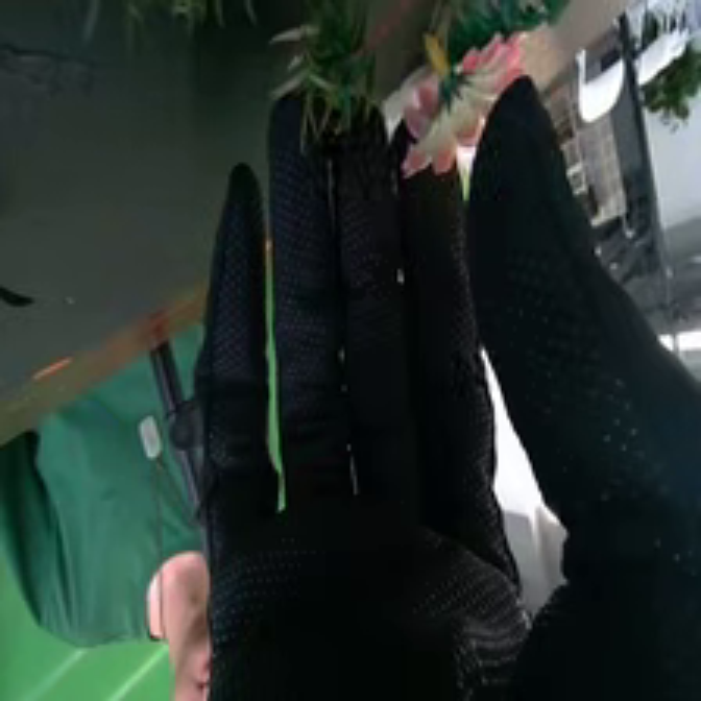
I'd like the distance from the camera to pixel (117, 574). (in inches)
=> 26.0
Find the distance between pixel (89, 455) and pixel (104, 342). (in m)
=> 0.532
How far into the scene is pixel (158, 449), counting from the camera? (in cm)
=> 68.9
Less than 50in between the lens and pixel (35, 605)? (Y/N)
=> Y
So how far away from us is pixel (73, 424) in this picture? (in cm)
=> 63.9
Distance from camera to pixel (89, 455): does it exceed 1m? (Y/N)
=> N
